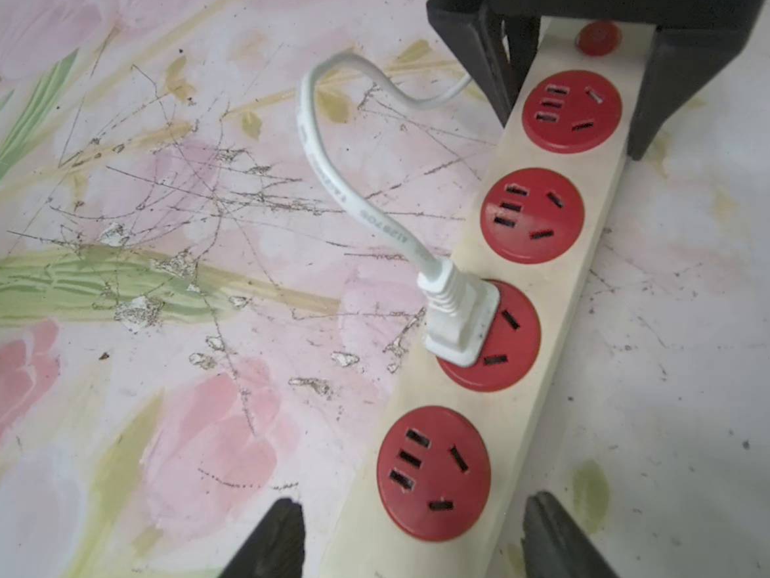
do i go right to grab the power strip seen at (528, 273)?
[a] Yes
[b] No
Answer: [a] Yes
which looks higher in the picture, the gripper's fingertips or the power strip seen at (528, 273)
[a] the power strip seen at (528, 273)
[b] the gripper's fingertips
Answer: [a] the power strip seen at (528, 273)
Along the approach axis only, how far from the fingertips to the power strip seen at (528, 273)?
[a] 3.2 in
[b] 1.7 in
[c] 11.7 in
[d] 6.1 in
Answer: [a] 3.2 in
